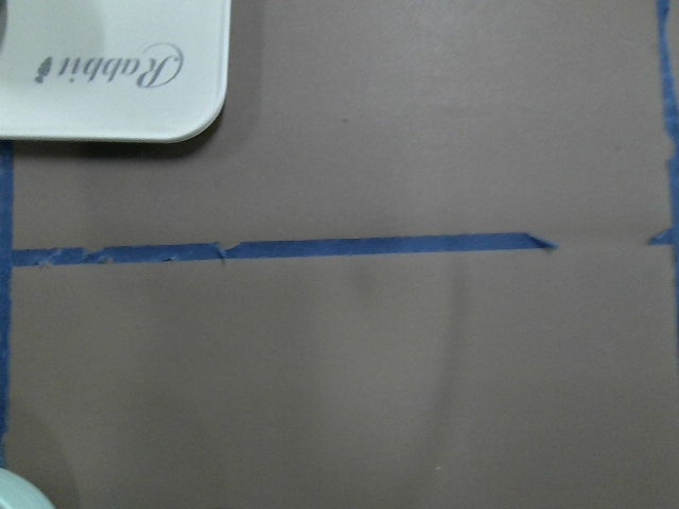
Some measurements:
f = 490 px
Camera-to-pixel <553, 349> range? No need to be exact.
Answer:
Its depth is about 302mm.
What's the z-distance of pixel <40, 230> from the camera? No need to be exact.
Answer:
Somewhere near 310mm.
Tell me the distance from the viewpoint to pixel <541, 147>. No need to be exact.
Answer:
Somewhere near 309mm.
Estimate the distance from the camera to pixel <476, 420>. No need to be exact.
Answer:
Estimated at 300mm.
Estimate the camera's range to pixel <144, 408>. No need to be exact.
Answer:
Its depth is about 303mm.
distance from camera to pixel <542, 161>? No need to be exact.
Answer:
Around 309mm.
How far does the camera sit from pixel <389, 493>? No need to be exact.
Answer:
Somewhere near 298mm.
